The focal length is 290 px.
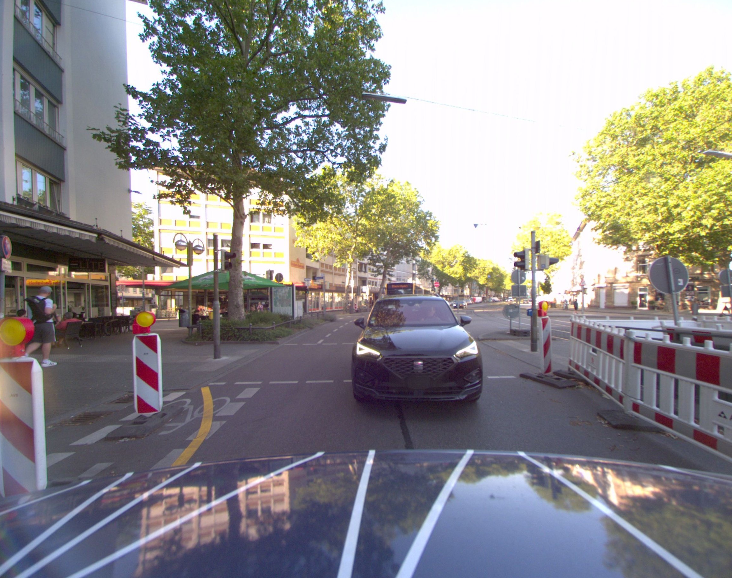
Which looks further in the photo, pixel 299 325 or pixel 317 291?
pixel 317 291

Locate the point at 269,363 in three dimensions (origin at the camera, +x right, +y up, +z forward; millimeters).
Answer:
(-2606, -2035, 7817)

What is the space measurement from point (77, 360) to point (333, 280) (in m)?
38.1

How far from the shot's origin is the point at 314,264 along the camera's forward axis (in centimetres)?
4002

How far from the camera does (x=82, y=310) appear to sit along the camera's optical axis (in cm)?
1541

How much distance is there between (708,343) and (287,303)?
52.1 ft

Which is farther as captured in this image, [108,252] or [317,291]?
[317,291]

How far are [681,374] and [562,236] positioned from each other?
5625 cm

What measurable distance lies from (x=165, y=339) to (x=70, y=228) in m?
5.85

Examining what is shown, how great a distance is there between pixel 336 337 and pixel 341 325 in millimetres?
5873

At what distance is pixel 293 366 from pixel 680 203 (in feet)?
110

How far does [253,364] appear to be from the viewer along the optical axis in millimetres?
7802

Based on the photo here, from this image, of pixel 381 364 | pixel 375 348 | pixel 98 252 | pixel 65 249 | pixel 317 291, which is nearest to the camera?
pixel 381 364

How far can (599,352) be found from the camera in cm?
405

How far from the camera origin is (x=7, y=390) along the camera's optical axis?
203 centimetres

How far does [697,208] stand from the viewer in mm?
21989

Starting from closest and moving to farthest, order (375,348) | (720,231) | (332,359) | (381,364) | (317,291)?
(381,364) → (375,348) → (332,359) → (720,231) → (317,291)

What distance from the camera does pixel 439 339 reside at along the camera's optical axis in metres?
4.35

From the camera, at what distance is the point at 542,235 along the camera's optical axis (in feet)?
168

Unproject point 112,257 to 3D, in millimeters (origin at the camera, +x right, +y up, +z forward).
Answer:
(-11261, 1344, 13220)

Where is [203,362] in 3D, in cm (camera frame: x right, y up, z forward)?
(-454, -205, 809)

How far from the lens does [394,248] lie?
43.6m

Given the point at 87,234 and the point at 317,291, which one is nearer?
the point at 87,234
